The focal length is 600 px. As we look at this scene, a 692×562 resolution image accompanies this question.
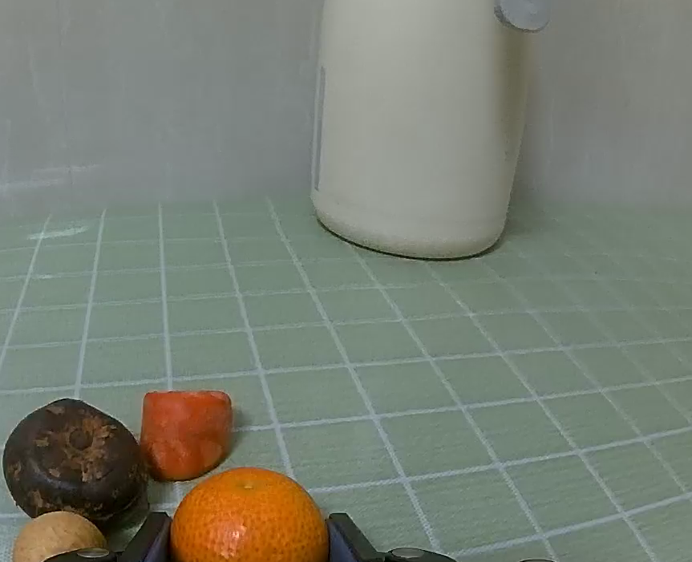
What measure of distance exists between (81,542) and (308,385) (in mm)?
120

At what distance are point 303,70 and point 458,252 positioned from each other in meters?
0.175

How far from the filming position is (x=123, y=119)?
395 mm

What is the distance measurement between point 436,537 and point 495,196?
0.760 feet

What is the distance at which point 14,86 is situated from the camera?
1.186 ft

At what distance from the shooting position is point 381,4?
296 mm

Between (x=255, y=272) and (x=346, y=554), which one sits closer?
(x=346, y=554)

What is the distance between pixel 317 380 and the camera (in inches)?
9.25

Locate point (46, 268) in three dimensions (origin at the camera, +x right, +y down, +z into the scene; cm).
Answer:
(-16.4, -1.1, 30.3)

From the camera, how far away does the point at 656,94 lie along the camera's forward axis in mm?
494

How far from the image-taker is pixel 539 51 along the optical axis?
452 millimetres

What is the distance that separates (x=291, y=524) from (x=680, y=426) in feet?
0.650

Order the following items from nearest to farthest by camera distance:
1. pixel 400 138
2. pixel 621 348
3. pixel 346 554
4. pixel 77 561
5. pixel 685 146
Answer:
pixel 77 561 → pixel 346 554 → pixel 621 348 → pixel 400 138 → pixel 685 146

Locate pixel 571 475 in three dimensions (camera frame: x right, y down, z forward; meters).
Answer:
(0.084, 0.066, 0.199)

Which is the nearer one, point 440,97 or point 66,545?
point 66,545

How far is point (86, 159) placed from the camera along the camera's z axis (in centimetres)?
39.9

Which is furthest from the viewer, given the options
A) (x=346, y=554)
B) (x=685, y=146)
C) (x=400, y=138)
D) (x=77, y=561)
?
(x=685, y=146)

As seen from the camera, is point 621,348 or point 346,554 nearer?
point 346,554

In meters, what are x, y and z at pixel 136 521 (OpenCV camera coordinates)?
(-0.061, 0.070, 0.159)

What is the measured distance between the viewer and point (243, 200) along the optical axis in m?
0.422

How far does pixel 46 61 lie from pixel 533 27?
31.2 centimetres

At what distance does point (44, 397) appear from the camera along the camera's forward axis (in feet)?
0.675

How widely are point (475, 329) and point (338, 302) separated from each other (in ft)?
0.224
